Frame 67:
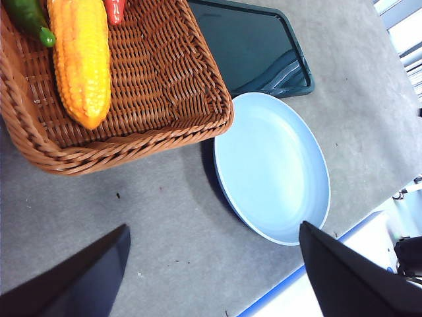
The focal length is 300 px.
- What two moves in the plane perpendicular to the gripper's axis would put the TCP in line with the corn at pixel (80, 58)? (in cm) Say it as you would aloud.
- eleven centimetres left / six centimetres up
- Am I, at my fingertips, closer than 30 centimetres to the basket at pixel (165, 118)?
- yes
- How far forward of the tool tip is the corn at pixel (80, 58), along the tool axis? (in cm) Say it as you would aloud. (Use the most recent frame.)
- fifteen centimetres
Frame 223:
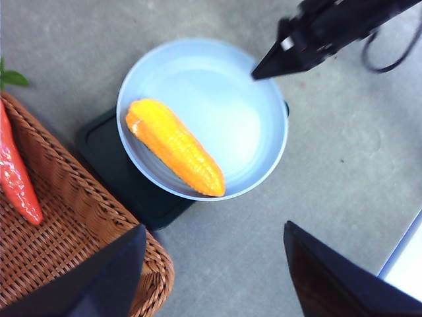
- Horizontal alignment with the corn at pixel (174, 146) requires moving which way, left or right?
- left
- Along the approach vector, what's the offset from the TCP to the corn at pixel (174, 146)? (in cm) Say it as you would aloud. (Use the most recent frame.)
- twenty-one centimetres
